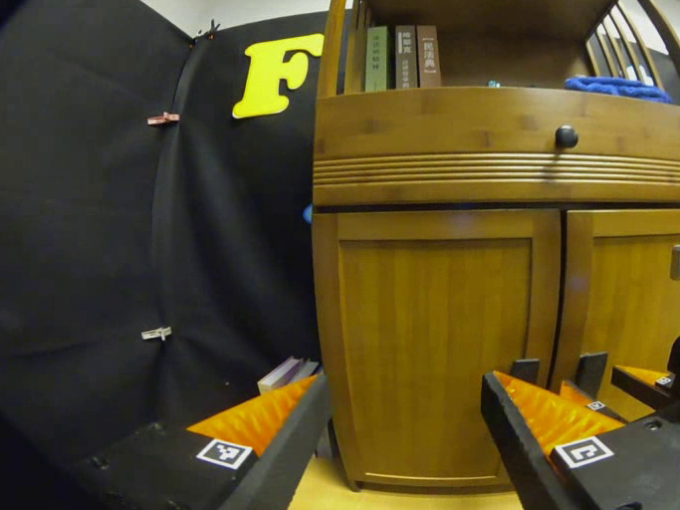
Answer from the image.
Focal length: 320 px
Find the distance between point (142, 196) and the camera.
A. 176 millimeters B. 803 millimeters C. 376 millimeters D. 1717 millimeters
B

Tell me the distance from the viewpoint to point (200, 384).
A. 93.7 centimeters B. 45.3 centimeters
A

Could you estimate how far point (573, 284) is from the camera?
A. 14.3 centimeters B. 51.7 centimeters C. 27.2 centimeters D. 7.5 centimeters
C

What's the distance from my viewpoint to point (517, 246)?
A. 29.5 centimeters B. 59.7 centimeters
A

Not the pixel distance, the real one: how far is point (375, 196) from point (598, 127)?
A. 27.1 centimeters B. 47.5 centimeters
A

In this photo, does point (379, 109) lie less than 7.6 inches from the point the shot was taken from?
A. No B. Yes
A

